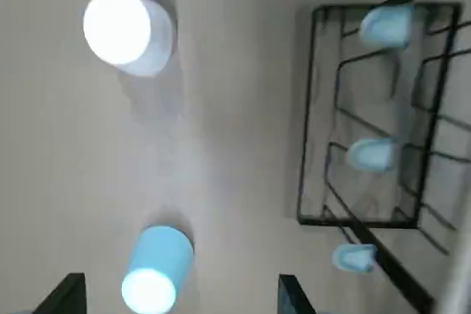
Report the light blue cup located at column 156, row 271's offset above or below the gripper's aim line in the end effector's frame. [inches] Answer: Down: 2.6 inches.
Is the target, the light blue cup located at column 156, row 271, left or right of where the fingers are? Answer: Left.
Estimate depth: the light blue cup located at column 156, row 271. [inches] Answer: Approximately 12.6 inches.
